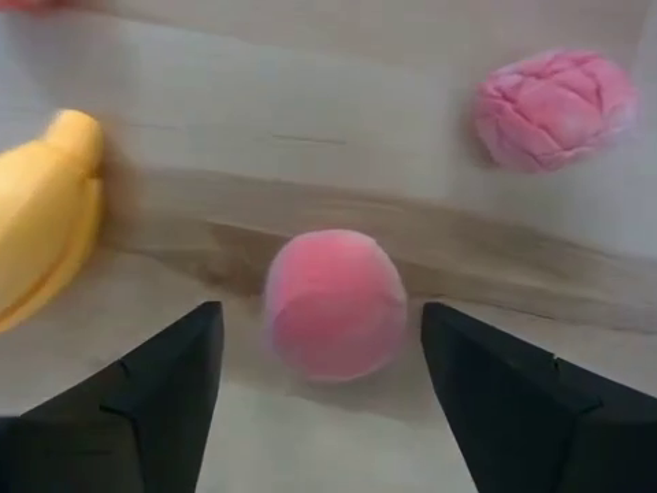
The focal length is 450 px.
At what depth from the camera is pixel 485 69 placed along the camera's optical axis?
0.102 m

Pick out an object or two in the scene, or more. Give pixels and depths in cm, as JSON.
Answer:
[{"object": "bumpy pink berry", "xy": [552, 111], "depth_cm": 8.5}, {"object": "smooth pink ball", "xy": [334, 301], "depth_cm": 9.3}]

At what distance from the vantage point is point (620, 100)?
8.3cm

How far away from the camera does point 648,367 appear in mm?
117

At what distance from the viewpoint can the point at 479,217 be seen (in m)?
0.110

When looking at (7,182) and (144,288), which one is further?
(144,288)

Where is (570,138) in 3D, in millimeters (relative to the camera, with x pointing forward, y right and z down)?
(86, 44, -20)

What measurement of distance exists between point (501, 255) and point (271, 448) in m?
0.081

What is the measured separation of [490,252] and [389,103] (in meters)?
0.043

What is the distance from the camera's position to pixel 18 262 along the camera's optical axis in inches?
3.57

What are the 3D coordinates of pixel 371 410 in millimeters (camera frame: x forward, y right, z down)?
(122, 11, 44)

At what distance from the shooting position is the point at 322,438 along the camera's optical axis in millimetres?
124

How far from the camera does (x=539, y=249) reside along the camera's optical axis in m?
0.111

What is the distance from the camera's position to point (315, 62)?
0.103 m

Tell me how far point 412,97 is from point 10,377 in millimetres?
136

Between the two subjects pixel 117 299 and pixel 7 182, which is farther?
pixel 117 299

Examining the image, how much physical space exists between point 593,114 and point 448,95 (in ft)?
0.099
